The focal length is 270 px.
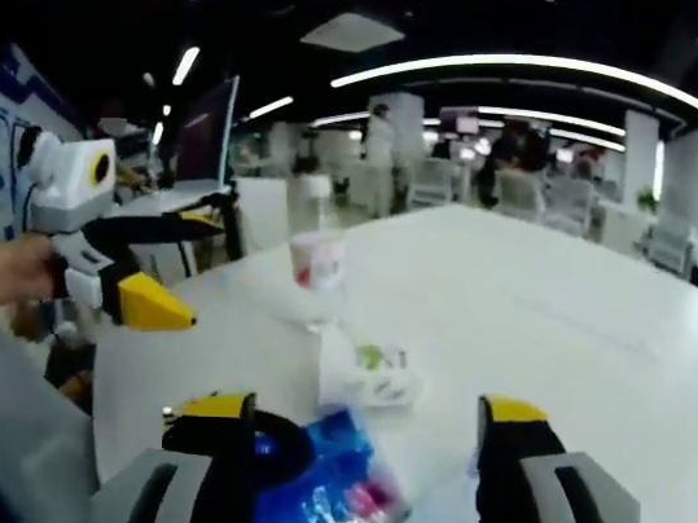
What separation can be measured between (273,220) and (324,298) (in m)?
1.813

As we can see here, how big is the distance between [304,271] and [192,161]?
527 mm

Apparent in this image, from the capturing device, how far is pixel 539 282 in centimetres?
41.1

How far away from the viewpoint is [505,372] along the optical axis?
0.237 metres

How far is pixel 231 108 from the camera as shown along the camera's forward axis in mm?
452

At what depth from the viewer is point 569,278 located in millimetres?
419

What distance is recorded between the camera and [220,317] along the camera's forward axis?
348 mm

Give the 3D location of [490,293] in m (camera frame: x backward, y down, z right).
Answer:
(-0.389, 0.048, 0.221)

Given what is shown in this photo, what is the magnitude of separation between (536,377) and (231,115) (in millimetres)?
645

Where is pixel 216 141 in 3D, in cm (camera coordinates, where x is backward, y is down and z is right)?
(-48.2, -25.0, -27.4)

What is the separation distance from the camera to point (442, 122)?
311.2cm

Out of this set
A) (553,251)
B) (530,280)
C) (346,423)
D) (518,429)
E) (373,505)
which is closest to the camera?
(518,429)

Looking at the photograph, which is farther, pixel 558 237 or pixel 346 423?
pixel 558 237

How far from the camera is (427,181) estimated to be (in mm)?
2754

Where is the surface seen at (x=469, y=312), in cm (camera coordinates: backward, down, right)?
(-34.5, 6.9, 16.5)

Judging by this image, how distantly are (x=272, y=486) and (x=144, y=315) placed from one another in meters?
0.125

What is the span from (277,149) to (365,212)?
239.3cm

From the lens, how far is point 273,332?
322 millimetres

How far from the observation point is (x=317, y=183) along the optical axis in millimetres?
264

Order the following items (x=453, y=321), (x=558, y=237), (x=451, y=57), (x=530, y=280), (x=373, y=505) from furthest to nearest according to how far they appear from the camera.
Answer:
(x=451, y=57) > (x=558, y=237) > (x=530, y=280) > (x=453, y=321) > (x=373, y=505)

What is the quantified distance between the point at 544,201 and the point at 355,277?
201.4cm

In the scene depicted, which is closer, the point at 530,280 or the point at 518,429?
the point at 518,429
